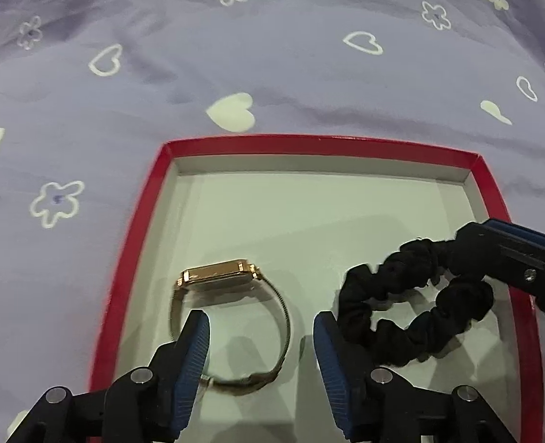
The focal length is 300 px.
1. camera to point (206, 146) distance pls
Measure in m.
0.180 m.
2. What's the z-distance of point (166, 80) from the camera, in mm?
219 mm.
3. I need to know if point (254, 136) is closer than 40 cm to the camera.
Yes.
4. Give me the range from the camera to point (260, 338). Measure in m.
0.137 m.
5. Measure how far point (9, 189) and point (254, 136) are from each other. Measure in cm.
19.5 cm.
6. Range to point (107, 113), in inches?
8.0 in.
